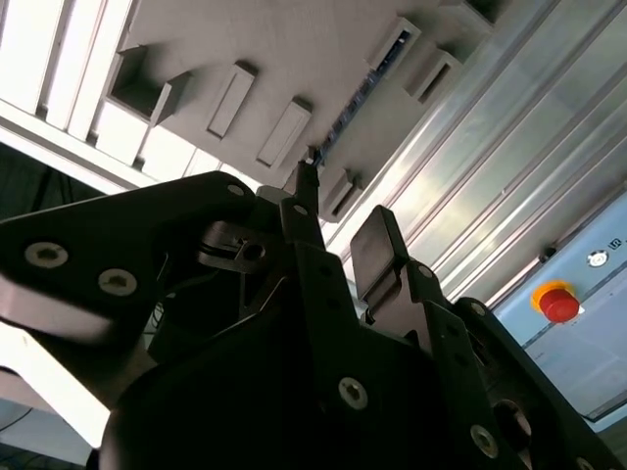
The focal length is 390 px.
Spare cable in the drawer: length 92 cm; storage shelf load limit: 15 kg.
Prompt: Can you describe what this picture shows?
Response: A black robot gripper is held over a grey board with raised rectangular parts on a ribbed metal surface, with a red button on a light blue panel at the right.

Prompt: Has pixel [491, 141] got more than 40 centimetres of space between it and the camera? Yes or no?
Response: No

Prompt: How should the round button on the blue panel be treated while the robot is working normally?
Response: Avoid bumping or pressing it.

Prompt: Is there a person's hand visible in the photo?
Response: No, there isn't a hand in view.

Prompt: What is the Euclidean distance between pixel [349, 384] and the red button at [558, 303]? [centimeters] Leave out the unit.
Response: 33.2

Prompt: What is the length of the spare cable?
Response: 92 cm

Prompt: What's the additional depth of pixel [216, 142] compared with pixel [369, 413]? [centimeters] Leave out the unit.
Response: 24.1

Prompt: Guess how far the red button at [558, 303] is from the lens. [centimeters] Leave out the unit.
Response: 32.8

